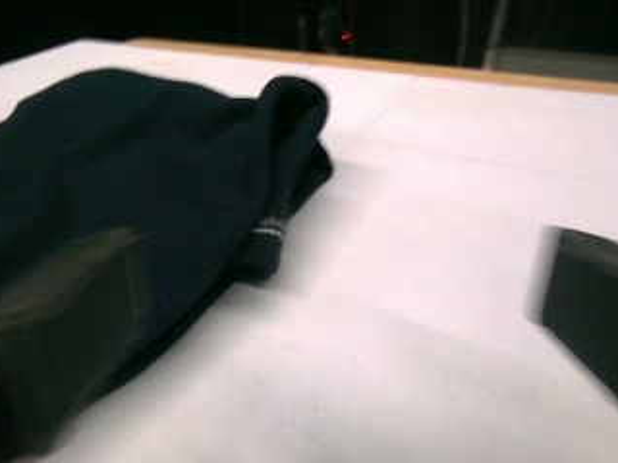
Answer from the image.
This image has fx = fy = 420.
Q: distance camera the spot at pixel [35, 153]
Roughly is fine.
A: about 10 inches
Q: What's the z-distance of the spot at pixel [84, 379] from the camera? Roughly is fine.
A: about 3 inches
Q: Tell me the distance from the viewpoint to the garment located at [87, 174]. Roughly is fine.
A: about 9 inches
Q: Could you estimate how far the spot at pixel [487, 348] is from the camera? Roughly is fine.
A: about 6 inches
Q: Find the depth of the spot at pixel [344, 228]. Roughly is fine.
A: about 9 inches
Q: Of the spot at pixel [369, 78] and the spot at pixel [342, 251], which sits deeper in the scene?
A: the spot at pixel [369, 78]
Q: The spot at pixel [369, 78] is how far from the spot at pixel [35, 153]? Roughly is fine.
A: about 12 inches
